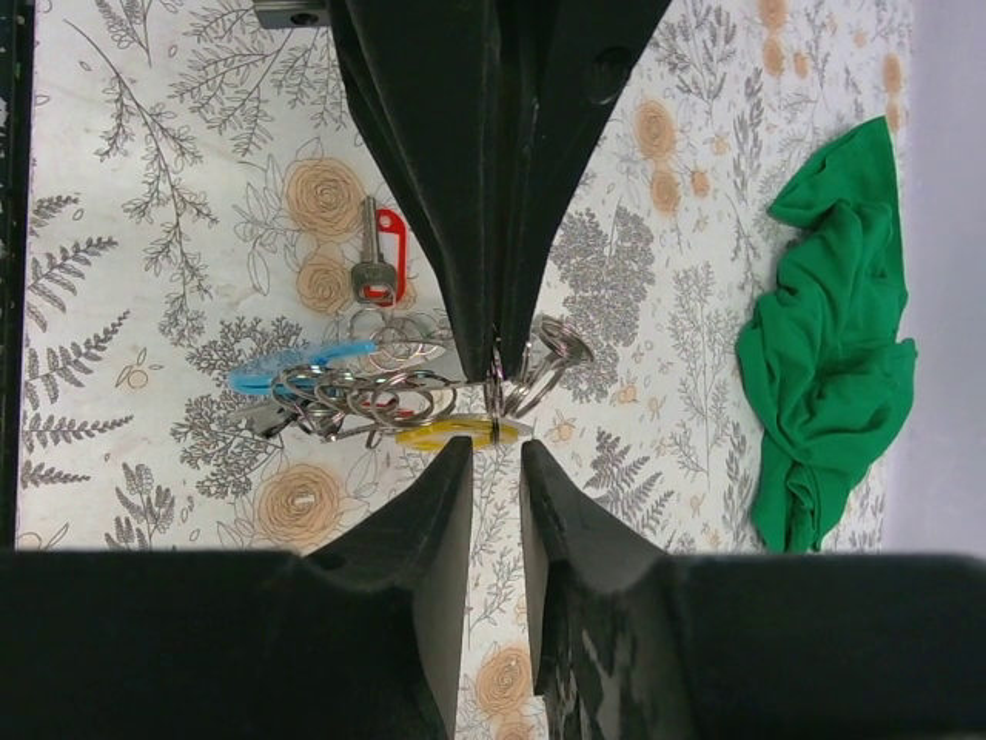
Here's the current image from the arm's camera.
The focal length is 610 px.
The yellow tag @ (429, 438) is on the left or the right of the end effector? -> left
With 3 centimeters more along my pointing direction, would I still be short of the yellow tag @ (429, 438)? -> no
